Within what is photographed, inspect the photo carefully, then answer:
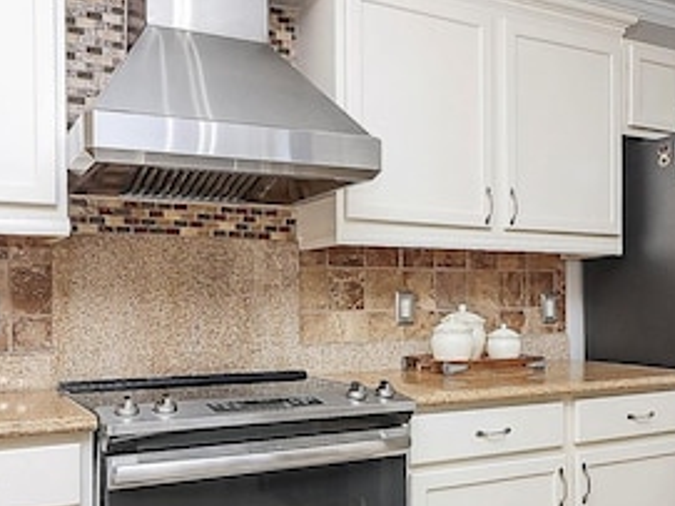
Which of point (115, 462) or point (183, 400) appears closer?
point (115, 462)

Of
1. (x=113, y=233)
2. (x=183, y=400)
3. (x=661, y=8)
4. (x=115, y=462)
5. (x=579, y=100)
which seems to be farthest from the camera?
(x=661, y=8)

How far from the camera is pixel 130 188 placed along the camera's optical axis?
7.63 feet

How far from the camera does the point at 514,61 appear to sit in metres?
2.78

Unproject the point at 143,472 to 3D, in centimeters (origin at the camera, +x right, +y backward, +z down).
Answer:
(-42, -172, 47)

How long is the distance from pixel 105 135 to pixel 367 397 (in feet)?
2.93

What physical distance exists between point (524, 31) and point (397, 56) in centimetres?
53

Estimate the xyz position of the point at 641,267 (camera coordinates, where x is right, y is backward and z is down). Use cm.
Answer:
(115, -306, 6)

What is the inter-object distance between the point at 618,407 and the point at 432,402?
77cm

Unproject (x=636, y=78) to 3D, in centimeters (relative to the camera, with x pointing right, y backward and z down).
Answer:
(114, -314, -65)

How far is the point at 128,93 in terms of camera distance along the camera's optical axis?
1.94 metres

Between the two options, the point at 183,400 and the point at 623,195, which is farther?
the point at 623,195

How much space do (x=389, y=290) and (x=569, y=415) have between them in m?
0.78

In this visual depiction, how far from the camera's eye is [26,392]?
2207 millimetres

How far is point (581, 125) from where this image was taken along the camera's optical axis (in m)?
2.94

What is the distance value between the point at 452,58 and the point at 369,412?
1.23 m

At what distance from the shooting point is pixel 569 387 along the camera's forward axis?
7.93 ft

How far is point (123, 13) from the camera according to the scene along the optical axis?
250 centimetres

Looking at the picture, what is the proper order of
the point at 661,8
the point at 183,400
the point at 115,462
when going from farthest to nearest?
the point at 661,8 > the point at 183,400 > the point at 115,462

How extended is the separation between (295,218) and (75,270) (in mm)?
725

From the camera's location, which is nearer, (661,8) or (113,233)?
(113,233)

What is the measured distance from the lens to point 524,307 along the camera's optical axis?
3.23 meters

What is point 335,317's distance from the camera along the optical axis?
277 centimetres
